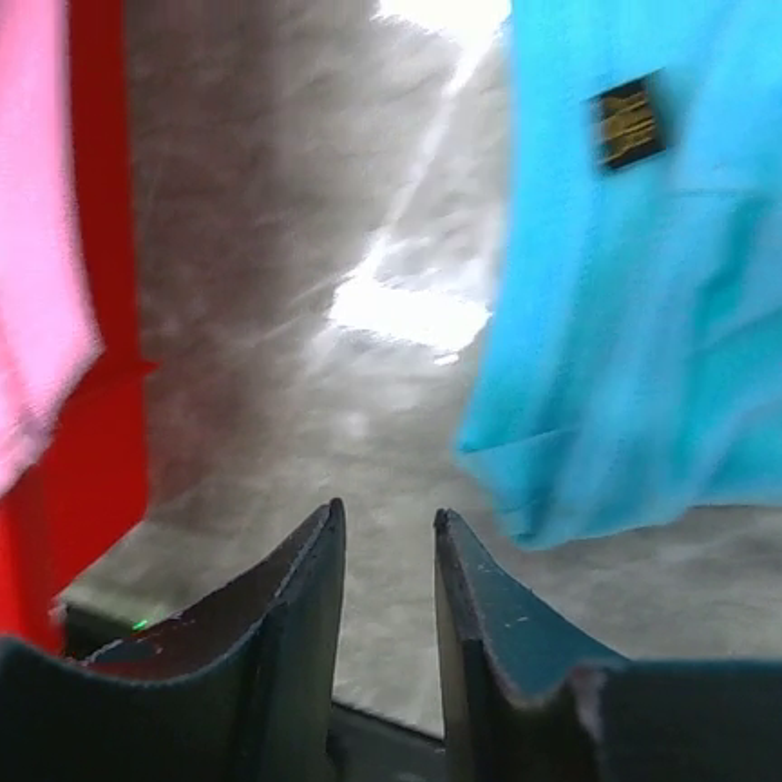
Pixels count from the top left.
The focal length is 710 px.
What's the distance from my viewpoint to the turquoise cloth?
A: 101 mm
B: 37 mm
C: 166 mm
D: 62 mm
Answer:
C
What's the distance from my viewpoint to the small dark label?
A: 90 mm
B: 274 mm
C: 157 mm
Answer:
C
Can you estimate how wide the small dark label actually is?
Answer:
12 mm
